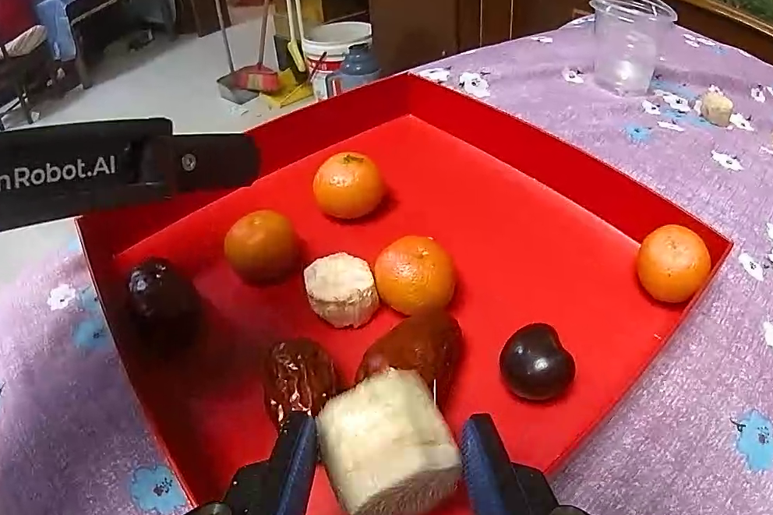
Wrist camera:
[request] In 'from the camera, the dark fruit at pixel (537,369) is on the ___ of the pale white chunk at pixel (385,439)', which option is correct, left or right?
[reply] right
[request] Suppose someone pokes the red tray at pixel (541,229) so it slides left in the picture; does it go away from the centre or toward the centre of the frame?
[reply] toward the centre
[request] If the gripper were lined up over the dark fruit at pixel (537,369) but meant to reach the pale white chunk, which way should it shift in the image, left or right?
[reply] left
